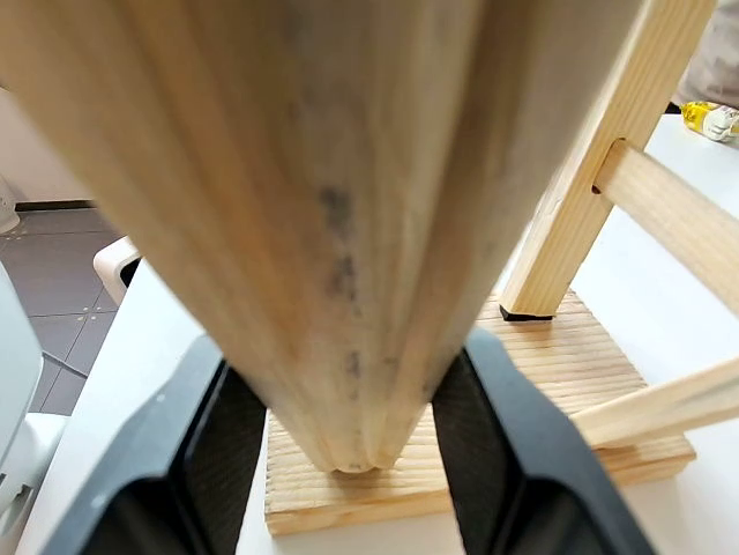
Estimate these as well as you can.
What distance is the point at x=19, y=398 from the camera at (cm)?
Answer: The camera is 18.1cm from the point at x=19, y=398.
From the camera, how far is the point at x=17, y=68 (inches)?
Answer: Its depth is about 1.2in.
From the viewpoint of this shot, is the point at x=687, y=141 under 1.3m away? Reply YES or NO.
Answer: YES
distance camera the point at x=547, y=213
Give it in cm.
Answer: It's 21.2cm away.
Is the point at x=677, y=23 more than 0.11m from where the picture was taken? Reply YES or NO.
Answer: YES
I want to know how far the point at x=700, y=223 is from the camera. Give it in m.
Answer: Close to 0.149m.
